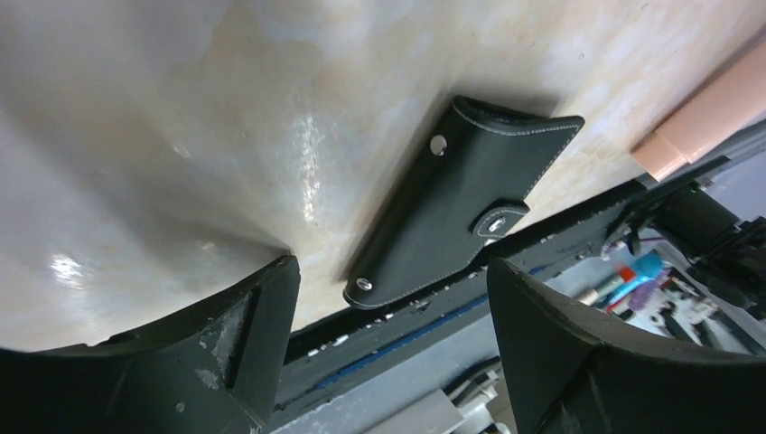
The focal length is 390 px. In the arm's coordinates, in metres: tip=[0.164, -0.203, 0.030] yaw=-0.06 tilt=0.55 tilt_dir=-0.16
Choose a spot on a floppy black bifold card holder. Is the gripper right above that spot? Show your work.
Floppy black bifold card holder: at (493, 146)
Spot straight below the gripper: (370, 240)
Offset right in the image ≈ 0.043 m
Offset up in the image ≈ 0.040 m
Image right, in the arm's axes = (cos(yaw), sin(yaw)) = (cos(-0.06), sin(-0.06)) = (0.998, -0.060)
Image up, in the arm's axes = (-sin(yaw), cos(yaw)) = (0.060, 0.998)
Move = offset right · image right + offset up · image up = 0.043 · (0.998, -0.060) + 0.040 · (0.060, 0.998) = (0.045, 0.037) m
Goal = tip + move = (0.164, -0.203) + (0.045, 0.037) = (0.209, -0.166) m
Distance to move = √(0.045² + 0.037²) = 0.058 m
Lined up (within 0.02 m)? 0.058 ≥ 0.02, so no
